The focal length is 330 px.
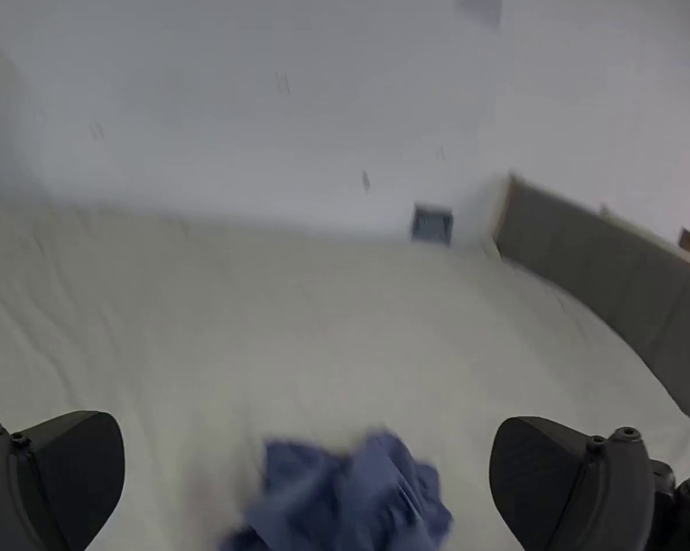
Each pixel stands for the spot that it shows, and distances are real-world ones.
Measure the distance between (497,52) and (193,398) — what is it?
57.11 inches

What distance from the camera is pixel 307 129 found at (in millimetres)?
1019

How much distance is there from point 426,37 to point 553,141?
2.522 ft

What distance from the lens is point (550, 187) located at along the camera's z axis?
4.437ft

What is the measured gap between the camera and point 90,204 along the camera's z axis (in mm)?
921

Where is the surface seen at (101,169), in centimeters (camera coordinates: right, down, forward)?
(-84.9, -36.4, 89.9)

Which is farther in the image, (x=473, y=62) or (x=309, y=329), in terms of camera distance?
(x=473, y=62)

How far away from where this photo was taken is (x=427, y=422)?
1.484 ft

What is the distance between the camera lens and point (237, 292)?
646 millimetres

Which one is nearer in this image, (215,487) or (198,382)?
(215,487)

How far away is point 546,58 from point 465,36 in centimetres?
43.7

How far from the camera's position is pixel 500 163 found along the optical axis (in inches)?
48.69

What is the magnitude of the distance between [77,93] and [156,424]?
1.13m

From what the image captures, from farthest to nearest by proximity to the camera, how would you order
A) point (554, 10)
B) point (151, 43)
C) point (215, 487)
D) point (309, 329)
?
point (554, 10), point (151, 43), point (309, 329), point (215, 487)

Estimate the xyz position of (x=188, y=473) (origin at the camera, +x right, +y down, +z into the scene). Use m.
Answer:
(-0.167, 0.225, 0.297)

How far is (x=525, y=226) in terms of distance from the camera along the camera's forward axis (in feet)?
3.59

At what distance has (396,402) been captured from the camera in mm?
480

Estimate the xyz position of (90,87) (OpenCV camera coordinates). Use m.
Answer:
(-0.848, -0.632, 0.756)

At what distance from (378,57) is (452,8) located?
0.38 metres

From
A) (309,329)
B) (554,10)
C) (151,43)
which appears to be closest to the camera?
(309,329)

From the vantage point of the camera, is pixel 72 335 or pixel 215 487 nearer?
pixel 215 487

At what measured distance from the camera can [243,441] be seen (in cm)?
35.9

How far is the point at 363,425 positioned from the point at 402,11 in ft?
3.97
